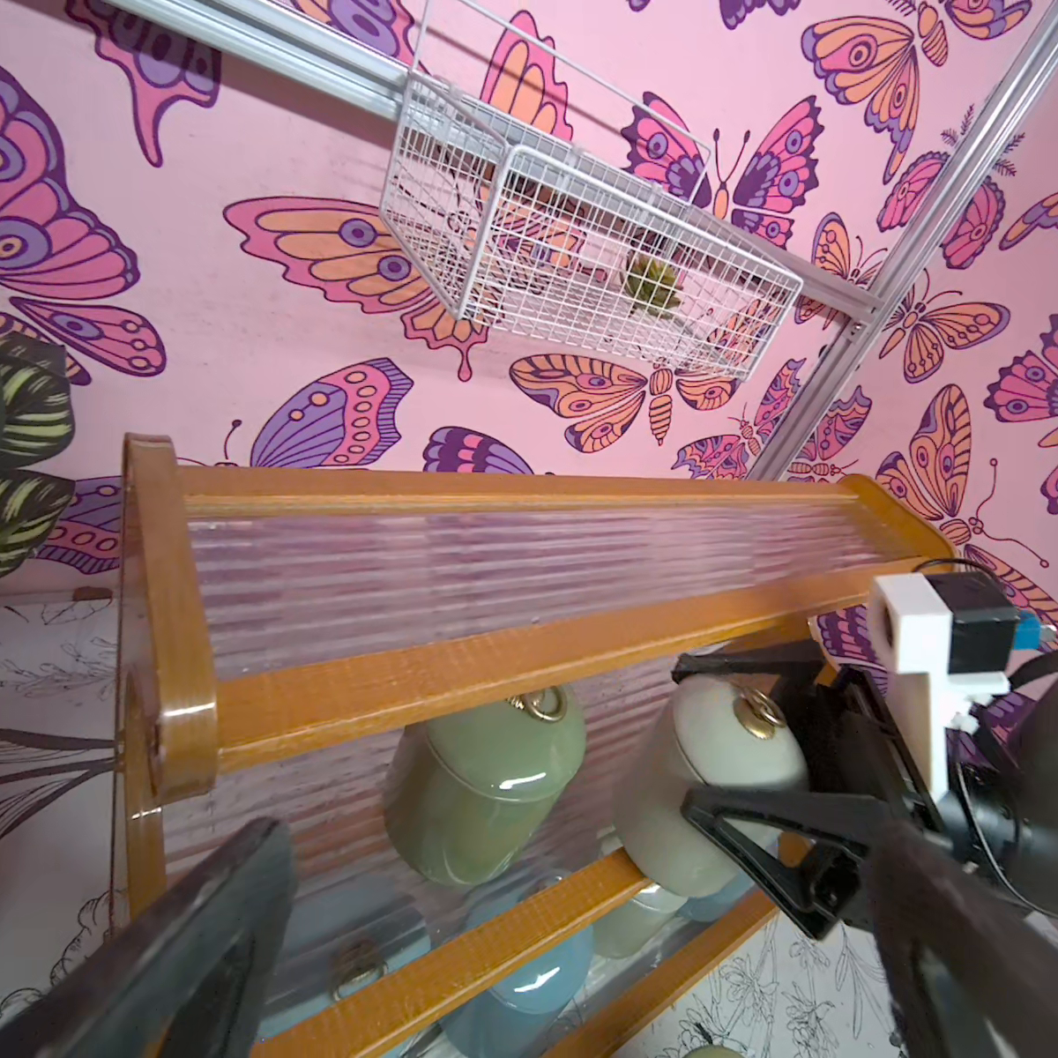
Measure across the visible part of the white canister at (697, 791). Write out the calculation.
Real span: about 10.3 cm
Edges: (639, 867), (770, 699)
Apparent span = sqrt((770 - 639)^2 + (867 - 699)^2) = 213 px
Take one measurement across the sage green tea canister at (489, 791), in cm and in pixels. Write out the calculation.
Real span: about 8.8 cm
Edges: (386, 820), (579, 767)
Apparent span = sqrt((579 - 386)^2 + (820 - 767)^2) = 200 px
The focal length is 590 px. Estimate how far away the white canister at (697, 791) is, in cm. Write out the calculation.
Distance from the camera = focal length * real span / apparent span = 590 * 10.3 / 213 = 28.5 cm
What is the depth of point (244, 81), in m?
0.35
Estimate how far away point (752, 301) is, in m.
0.71
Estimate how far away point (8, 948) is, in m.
0.30
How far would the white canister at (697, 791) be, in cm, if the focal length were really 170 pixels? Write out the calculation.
Distance from the camera = focal length * real span / apparent span = 170 * 10.3 / 213 = 8.2 cm
